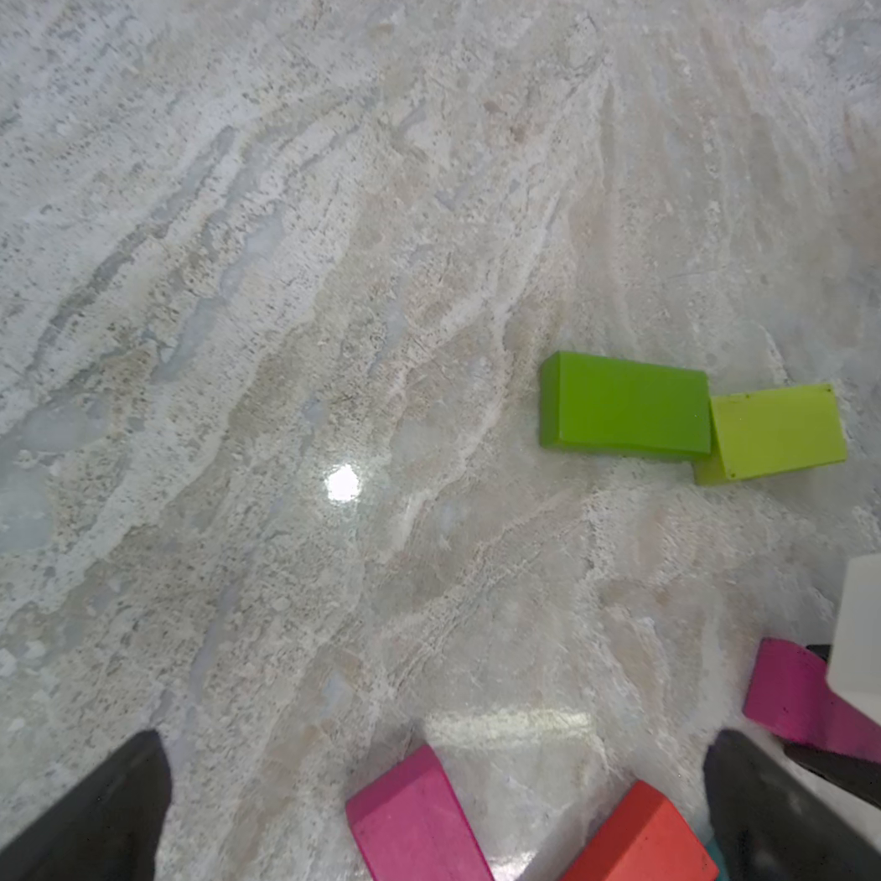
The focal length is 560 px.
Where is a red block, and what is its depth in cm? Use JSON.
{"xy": [640, 876], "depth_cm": 17.2}
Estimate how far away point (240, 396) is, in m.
0.172
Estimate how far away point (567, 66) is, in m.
0.227
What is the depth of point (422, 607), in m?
0.178
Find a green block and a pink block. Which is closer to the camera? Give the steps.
Green block: pixel (629, 408), depth ≈ 19.2 cm
Pink block: pixel (405, 816), depth ≈ 15.6 cm
Comparison: 15.6 < 19.2
Closer: pink block
